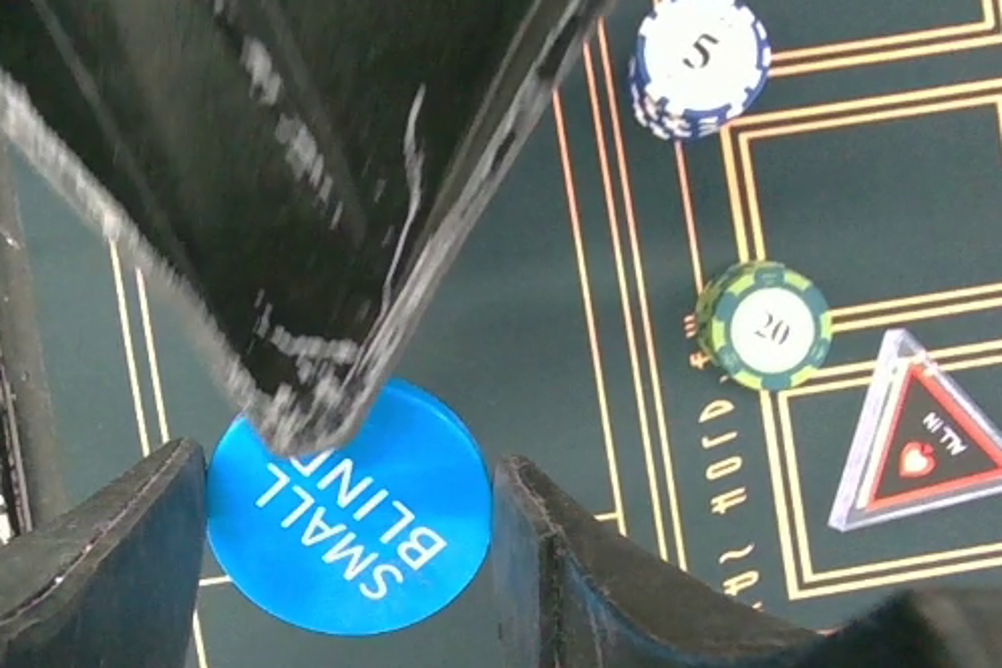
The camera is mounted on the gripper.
Question: Depth of the triangular marker at <934, 437> from the viewer? Round it.
Answer: 12 in

Question: check: width of the green chip at <765, 324> < 2.2 in?
Answer: yes

